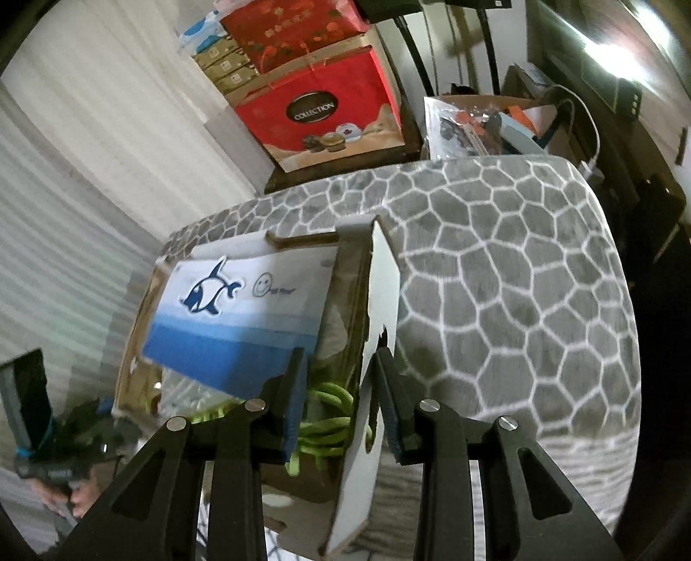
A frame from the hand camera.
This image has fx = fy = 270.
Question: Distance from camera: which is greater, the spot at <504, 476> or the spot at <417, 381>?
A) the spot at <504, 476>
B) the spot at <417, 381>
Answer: B

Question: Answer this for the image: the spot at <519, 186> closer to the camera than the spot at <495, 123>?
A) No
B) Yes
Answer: B

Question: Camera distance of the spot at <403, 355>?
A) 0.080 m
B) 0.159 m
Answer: B

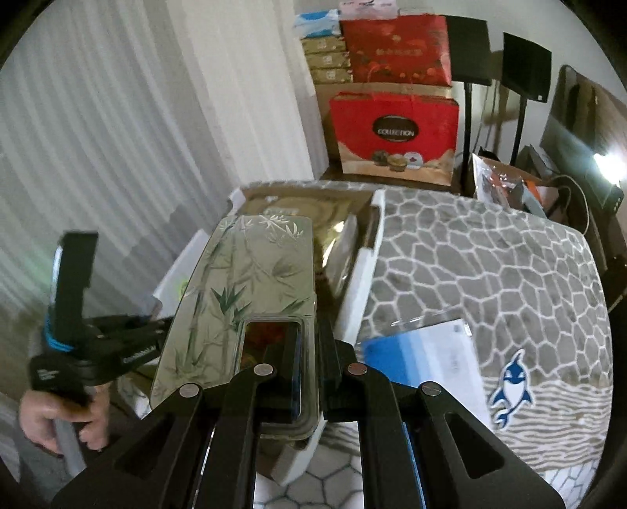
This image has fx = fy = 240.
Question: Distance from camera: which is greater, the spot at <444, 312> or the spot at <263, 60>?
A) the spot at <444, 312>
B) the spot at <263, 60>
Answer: B

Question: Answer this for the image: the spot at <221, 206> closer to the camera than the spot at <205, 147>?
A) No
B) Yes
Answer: A

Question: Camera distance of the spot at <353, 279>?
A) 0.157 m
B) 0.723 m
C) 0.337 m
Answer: A

